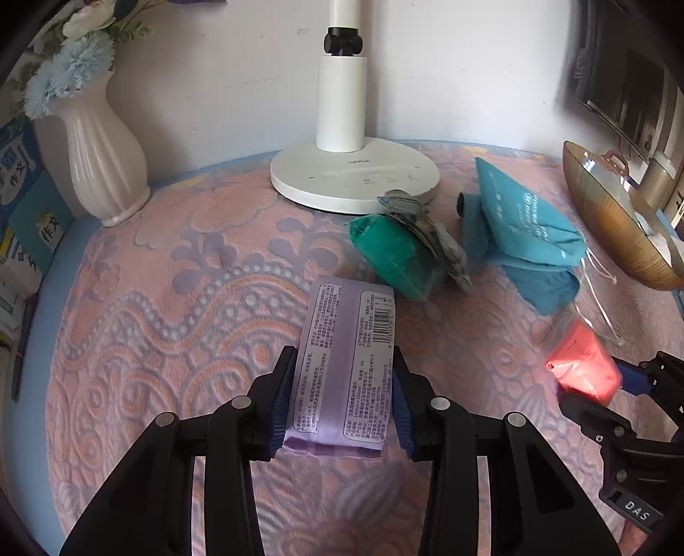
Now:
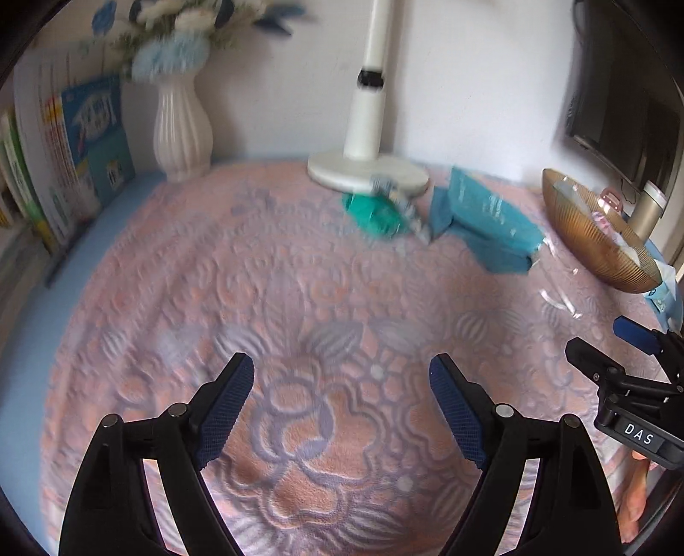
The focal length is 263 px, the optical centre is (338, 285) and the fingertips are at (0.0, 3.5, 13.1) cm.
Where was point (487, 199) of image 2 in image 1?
[522, 201]
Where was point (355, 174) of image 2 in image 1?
[341, 179]
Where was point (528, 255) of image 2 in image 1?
[570, 270]
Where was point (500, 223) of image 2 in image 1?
[544, 237]
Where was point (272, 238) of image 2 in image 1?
[240, 328]
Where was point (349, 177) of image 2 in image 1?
[334, 188]
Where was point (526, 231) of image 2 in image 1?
[571, 242]
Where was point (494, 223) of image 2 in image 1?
[536, 238]
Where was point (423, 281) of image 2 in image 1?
[472, 362]
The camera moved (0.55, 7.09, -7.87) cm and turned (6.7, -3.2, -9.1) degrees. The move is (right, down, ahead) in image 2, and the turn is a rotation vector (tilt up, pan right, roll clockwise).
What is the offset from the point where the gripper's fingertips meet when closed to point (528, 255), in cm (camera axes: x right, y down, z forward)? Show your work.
In image 1: (570, 270)
Lens distortion: too large to triangulate
Depth by eye ≈ 22.6 cm
Right of the camera ≈ 20.3 cm
Down from the camera ≈ -3.2 cm
From the fingertips = (right, down, depth) - fingertips = (20.3, -3.2, 22.6) - (0.0, 3.5, 13.1) = (20.3, -6.7, 9.5) cm
Would closing now pinch that exact spot? no
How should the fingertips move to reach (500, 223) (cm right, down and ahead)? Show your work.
In image 1: (544, 237)
Lens distortion: too large to triangulate
Depth by eye ≈ 21.2 cm
Right of the camera ≈ 15.5 cm
Down from the camera ≈ -5.9 cm
From the fingertips = (right, down, depth) - fingertips = (15.5, -5.9, 21.2) - (0.0, 3.5, 13.1) = (15.5, -9.4, 8.1) cm
Would closing now pinch that exact spot? no
